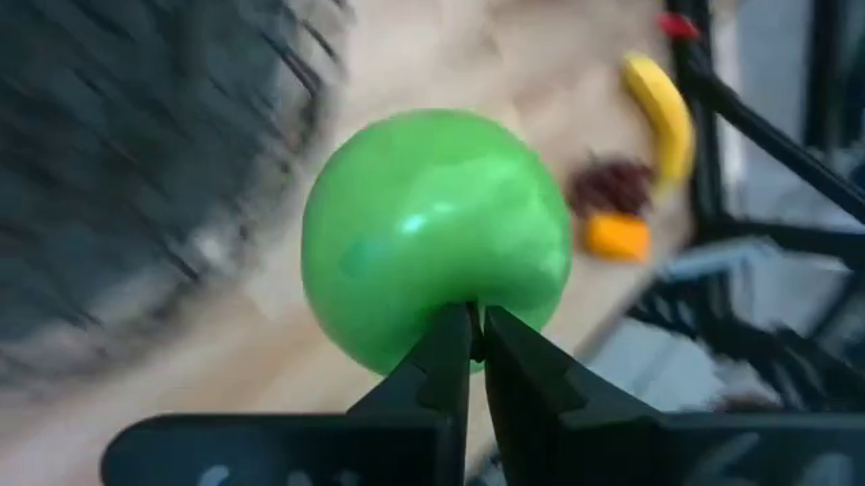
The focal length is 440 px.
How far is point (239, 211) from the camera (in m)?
0.290
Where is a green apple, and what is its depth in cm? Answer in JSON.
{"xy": [433, 236], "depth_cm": 10.3}
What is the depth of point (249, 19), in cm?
27.1
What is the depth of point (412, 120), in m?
0.117
